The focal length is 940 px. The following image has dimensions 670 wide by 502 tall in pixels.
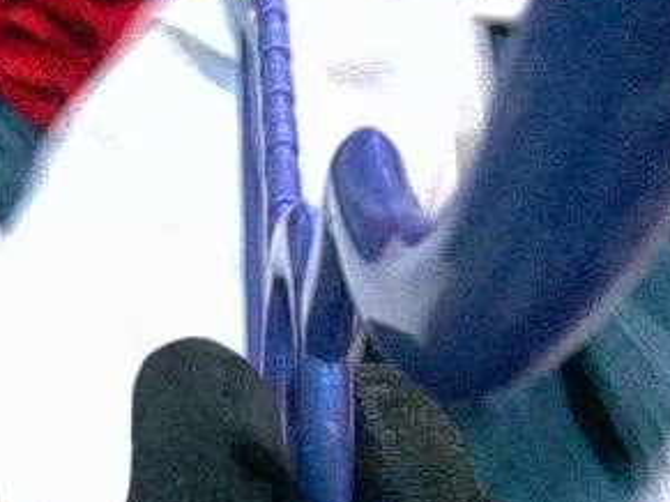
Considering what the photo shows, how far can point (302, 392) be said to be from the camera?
76 millimetres

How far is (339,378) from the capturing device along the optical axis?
0.252 feet

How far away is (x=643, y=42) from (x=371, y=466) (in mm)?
38

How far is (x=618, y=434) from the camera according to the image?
309 millimetres

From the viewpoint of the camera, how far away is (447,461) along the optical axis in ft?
0.238

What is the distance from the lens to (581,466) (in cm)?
30.3

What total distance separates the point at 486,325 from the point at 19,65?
348 mm

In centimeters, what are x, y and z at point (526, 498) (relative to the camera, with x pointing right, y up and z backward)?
(6.0, -7.9, -29.9)

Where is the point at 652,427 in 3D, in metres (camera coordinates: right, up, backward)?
(0.101, -0.057, -0.311)

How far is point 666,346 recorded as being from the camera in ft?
1.107

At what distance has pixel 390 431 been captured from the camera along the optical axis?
0.241 ft

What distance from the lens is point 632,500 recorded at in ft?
1.026

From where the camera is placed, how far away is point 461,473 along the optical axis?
0.236ft

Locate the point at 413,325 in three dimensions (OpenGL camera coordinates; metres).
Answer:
(0.005, -0.005, -0.061)

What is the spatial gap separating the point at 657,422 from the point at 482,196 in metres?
0.281
